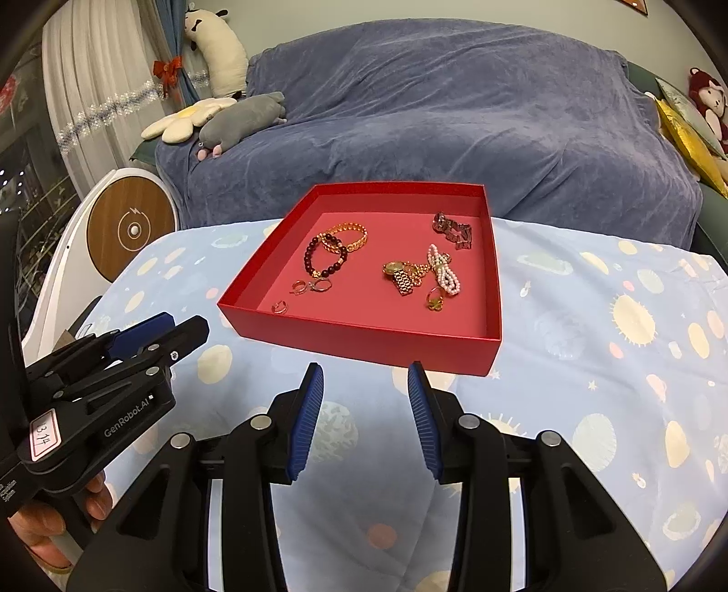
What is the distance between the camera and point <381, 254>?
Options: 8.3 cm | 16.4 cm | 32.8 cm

32.8 cm

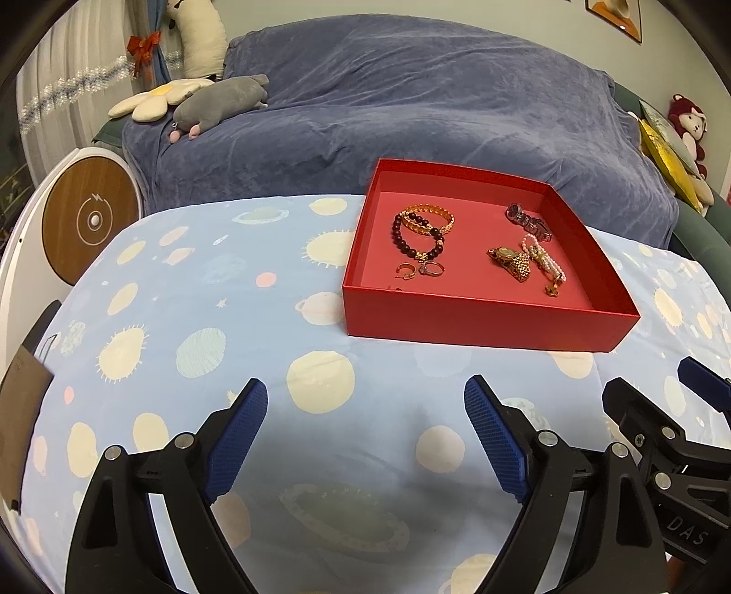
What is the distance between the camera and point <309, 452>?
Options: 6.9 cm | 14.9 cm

14.9 cm

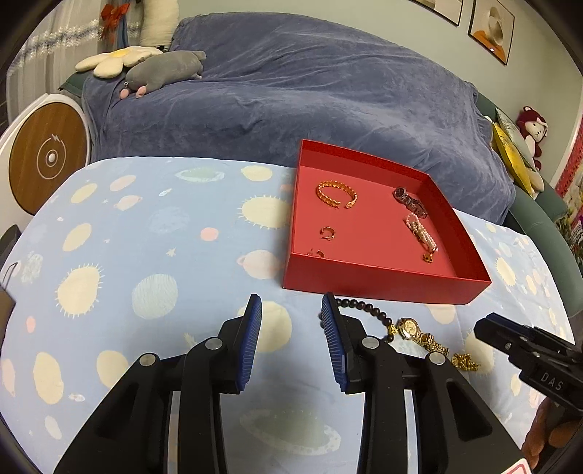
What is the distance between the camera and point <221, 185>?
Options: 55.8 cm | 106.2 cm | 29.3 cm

29.3 cm

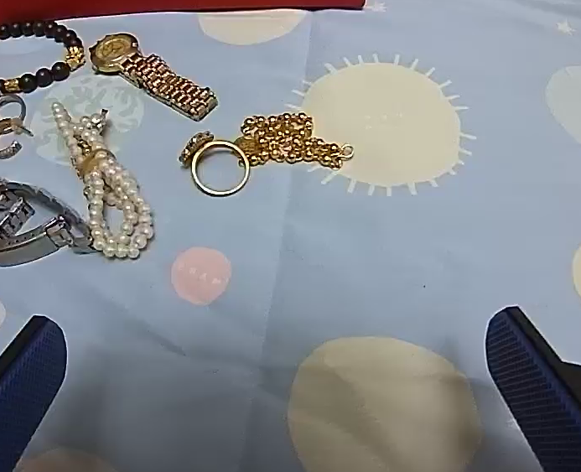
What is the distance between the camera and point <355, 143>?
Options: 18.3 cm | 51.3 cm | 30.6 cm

18.3 cm

